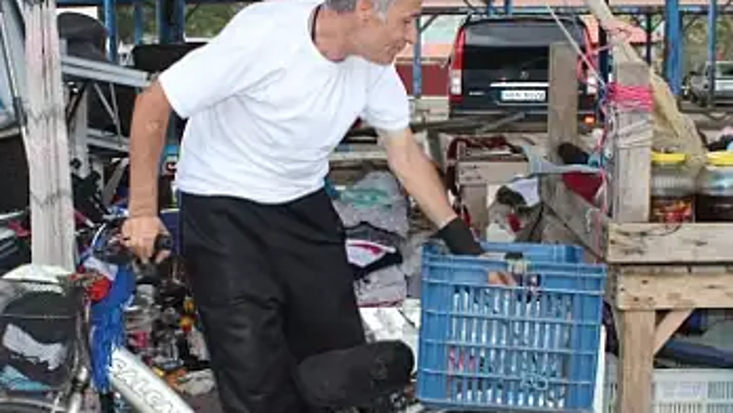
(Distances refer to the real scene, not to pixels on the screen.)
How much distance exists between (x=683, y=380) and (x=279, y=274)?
170 centimetres

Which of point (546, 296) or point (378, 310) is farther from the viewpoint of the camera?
point (378, 310)

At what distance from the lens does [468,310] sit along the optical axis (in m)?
2.99

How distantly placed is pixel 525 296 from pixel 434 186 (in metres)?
0.58

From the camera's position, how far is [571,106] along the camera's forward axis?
18.2ft

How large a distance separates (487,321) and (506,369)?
0.13 meters

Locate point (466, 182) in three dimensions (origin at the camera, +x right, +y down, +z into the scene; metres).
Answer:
(0.50, -0.12, 6.26)

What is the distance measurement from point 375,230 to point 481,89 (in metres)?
8.29

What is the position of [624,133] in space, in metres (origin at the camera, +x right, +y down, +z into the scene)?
(0.81, -0.23, 3.97)

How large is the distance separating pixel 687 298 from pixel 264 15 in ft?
5.64

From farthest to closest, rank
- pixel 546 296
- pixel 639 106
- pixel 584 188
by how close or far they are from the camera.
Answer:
pixel 584 188 → pixel 639 106 → pixel 546 296

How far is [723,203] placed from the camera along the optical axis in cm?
414

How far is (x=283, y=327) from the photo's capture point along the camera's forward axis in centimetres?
343

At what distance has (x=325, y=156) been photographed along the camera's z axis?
3370 mm

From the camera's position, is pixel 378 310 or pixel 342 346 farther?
pixel 378 310

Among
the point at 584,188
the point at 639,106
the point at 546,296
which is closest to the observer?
the point at 546,296

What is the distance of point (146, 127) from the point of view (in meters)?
3.05

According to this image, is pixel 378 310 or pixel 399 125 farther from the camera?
pixel 378 310

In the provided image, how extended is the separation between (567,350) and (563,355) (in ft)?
0.06

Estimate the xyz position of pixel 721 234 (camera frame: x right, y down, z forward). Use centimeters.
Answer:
(112, 9, 400)

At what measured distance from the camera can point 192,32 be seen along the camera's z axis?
41952 millimetres

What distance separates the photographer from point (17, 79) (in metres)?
4.62

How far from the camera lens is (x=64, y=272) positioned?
10.3 feet
